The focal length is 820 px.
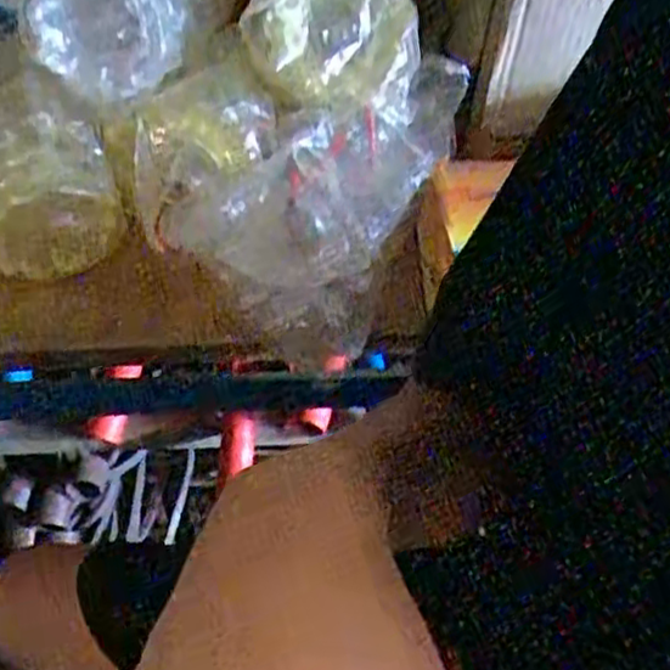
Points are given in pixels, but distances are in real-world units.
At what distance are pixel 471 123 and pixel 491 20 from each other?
0.216ft

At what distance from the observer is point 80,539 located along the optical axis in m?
0.92

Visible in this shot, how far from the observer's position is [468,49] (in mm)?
527

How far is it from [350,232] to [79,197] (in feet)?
0.55

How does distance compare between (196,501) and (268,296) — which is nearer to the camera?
(268,296)

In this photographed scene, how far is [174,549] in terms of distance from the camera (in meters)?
0.99

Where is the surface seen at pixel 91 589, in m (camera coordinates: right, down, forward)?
(-0.286, 0.299, 0.960)

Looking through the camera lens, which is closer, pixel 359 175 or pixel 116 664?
pixel 359 175

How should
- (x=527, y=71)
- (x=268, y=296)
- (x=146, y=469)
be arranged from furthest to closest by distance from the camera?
(x=146, y=469), (x=527, y=71), (x=268, y=296)

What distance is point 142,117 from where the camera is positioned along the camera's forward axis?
50.0 centimetres

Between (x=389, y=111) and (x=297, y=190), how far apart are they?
87 mm

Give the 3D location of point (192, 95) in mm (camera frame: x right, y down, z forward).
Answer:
(-88, -148, 506)

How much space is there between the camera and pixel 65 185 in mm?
498

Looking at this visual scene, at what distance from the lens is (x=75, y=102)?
0.49 metres

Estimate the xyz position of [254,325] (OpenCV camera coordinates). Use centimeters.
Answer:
(-4.9, -0.6, 50.0)

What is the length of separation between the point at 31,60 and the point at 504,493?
0.36 m

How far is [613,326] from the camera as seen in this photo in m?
0.38

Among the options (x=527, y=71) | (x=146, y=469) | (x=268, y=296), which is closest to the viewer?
(x=268, y=296)

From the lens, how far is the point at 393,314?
535 millimetres

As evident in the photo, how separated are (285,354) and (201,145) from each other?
0.14 meters

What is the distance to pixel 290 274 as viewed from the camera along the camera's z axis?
0.48 metres

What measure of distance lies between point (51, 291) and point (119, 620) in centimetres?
60.6

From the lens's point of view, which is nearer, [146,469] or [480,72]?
[480,72]
